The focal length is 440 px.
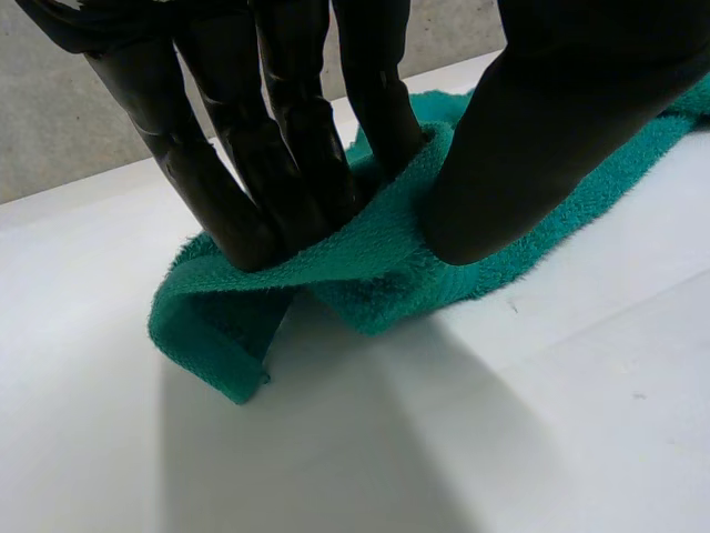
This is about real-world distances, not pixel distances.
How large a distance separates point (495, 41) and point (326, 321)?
67.1cm

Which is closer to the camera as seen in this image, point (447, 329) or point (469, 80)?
point (447, 329)

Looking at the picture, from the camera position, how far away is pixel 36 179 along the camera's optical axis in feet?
1.709

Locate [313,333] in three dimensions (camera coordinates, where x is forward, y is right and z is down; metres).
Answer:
(0.185, -0.018, 0.027)

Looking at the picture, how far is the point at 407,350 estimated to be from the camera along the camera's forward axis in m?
0.171

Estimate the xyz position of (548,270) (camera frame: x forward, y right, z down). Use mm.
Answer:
(193, 86, 0)

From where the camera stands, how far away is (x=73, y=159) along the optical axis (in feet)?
1.730

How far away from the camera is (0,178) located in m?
0.506

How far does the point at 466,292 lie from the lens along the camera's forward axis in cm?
18.6

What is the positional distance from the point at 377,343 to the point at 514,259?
7.3 centimetres

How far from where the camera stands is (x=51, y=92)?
1.598ft

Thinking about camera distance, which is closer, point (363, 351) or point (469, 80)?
point (363, 351)

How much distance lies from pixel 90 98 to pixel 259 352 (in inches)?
19.02

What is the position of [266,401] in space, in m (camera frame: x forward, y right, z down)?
(0.163, -0.033, 0.049)

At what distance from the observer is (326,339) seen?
182 millimetres

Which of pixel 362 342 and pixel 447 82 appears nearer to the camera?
pixel 362 342

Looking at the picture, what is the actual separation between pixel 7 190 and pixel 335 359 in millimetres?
548

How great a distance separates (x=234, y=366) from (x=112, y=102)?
49.2 cm

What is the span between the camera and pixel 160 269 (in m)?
0.271

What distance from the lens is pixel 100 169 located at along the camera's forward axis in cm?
54.4

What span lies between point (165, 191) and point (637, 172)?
0.371 m
